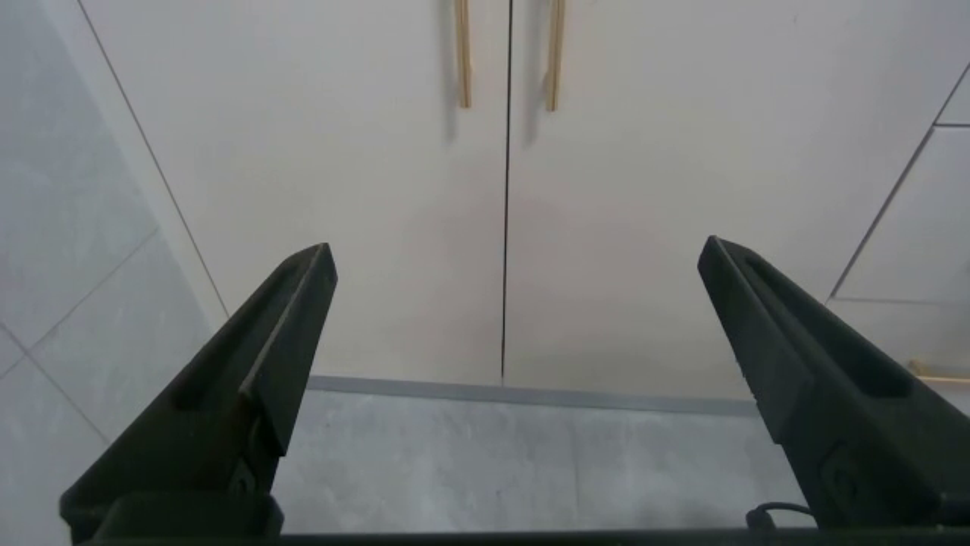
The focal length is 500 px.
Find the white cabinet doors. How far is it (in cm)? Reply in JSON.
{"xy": [607, 226], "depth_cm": 54.7}
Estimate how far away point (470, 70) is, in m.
0.427
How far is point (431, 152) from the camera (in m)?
0.506
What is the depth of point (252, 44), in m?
0.450
